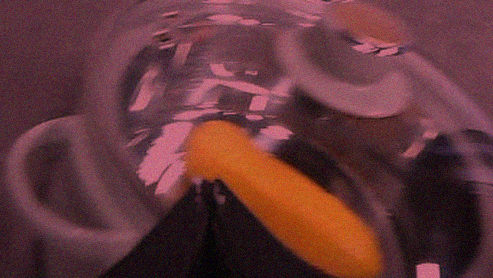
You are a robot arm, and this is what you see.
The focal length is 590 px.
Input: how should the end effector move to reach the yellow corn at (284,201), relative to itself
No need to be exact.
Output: Move 42 mm right, 108 mm down and 172 mm forward.
